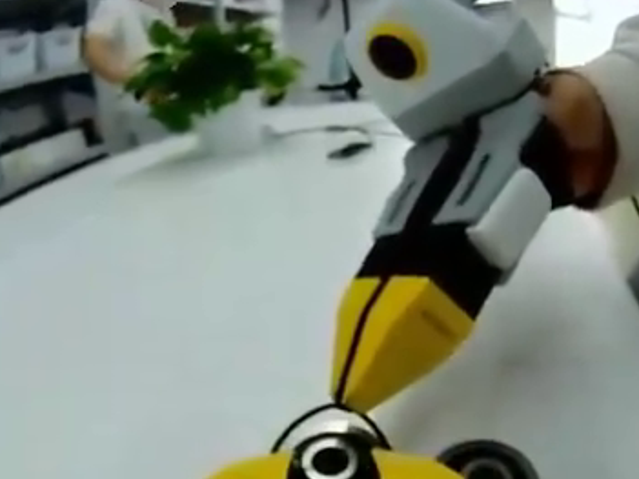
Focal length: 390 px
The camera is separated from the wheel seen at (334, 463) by 11.8cm.
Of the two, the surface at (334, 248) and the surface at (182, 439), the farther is the surface at (334, 248).
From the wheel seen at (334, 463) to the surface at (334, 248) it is 20.8cm.
